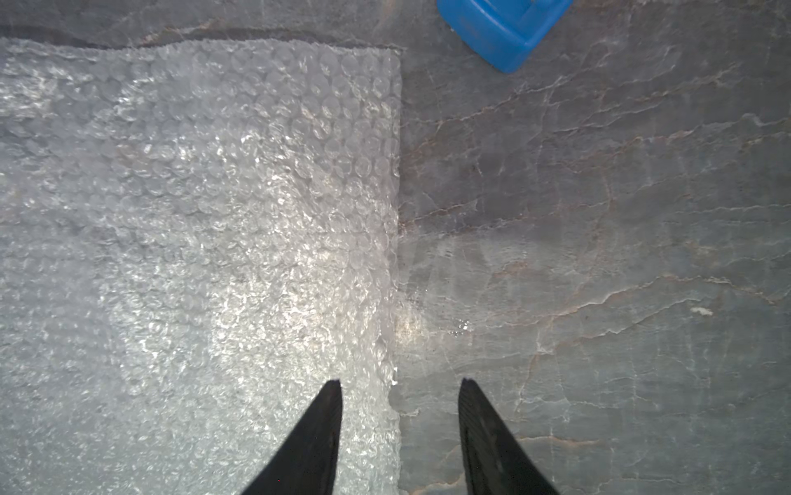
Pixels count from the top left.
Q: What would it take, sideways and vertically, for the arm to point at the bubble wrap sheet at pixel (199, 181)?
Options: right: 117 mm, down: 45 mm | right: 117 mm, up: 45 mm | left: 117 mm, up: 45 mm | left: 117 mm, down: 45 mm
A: left: 117 mm, up: 45 mm
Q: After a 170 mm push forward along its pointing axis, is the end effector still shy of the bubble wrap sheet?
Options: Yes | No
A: No
